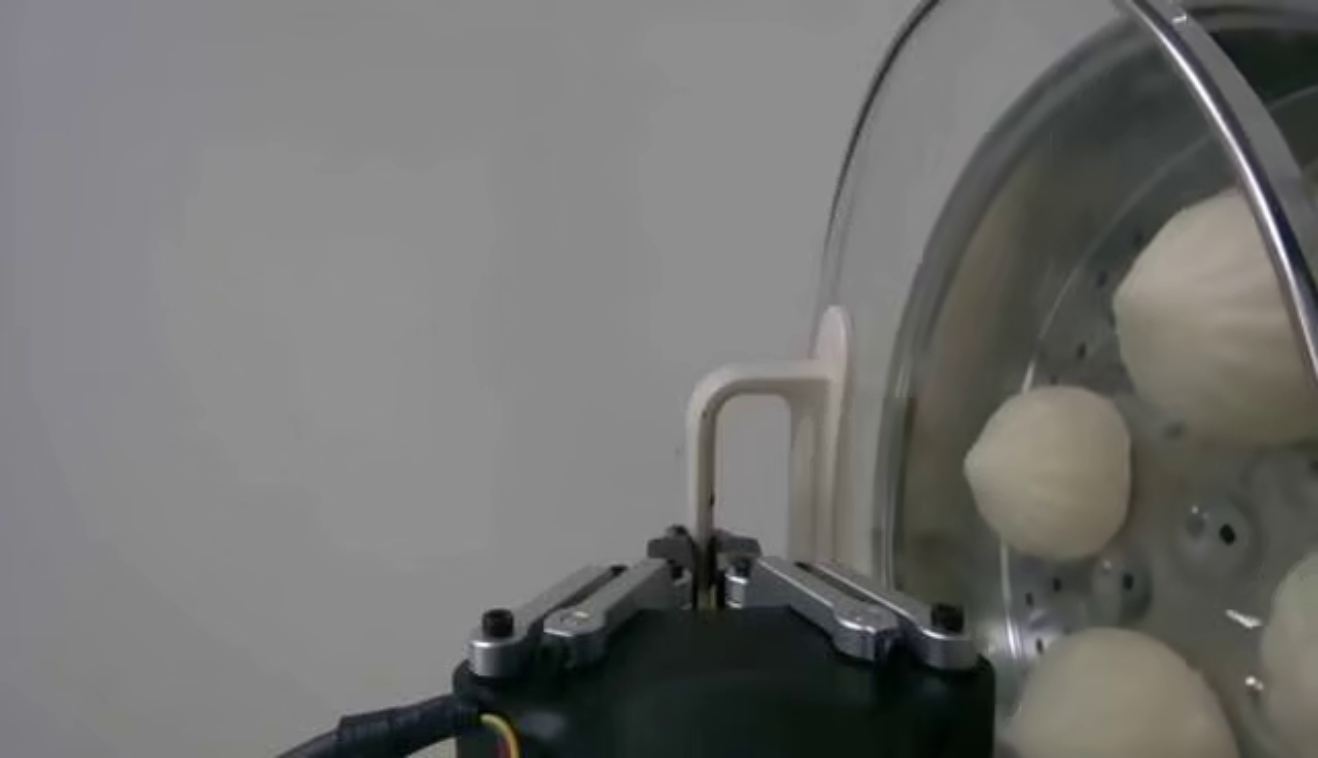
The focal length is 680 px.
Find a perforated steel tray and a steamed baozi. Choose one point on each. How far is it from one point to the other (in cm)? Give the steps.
Perforated steel tray: at (1214, 540), depth ≈ 22.9 cm
Steamed baozi: at (1053, 472), depth ≈ 27.3 cm
Gap in the image plane ≈ 3.5 cm
Depth gap = 27.3 − 22.9 = 4.4 cm
Total distance = √(gap in the image plane² + depth gap²) = √(3.5² + 4.4²) = 5.6 cm
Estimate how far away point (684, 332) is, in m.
0.531
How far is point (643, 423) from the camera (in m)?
0.542
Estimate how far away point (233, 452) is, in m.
0.535
